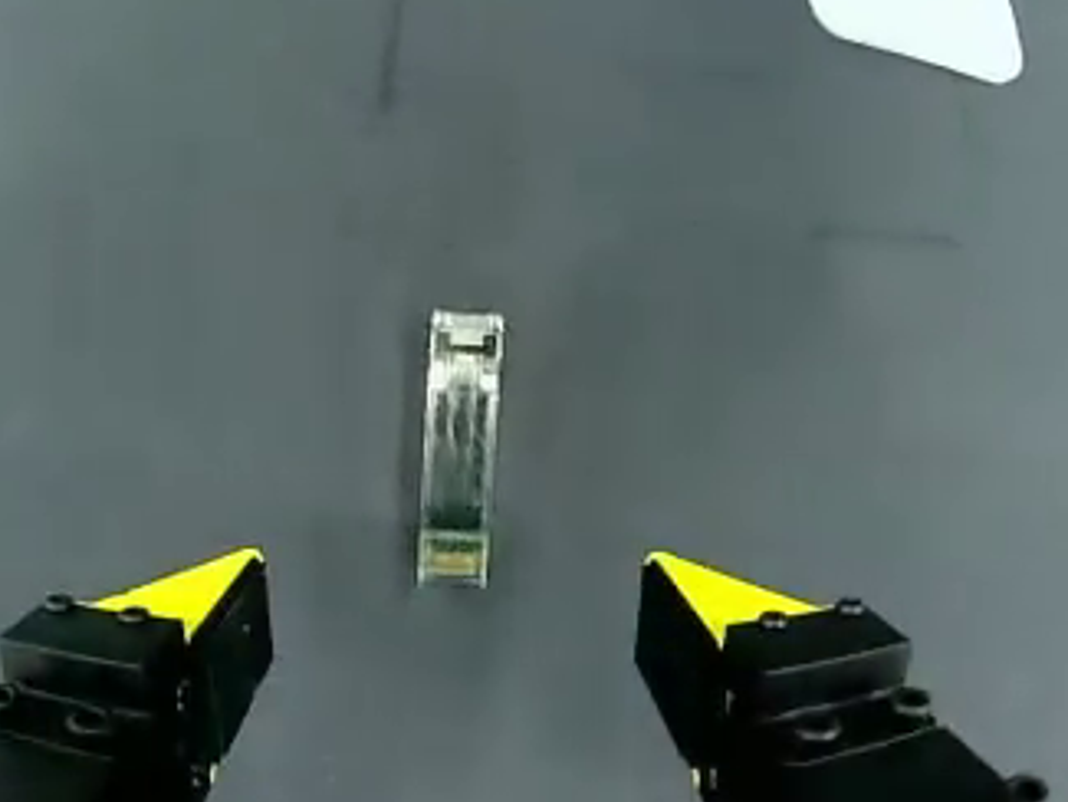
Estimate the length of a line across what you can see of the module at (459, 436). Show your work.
Real size ≈ 5.8 cm
Edges: (451, 582), (467, 313)
Size in pixels = √((467 − 451)² + (582 − 313)²) = 269 px
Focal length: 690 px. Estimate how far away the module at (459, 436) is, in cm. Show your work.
Distance from the camera = focal length × real size ÷ size in pixels = 690 × 5.8 ÷ 269 = 14.9 cm
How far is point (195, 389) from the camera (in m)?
0.143
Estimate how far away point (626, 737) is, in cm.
13.7
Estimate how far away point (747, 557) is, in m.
0.144
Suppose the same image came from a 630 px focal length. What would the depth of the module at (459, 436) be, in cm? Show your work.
Distance from the camera = focal length × real size ÷ size in pixels = 630 × 5.8 ÷ 269 = 13.6 cm
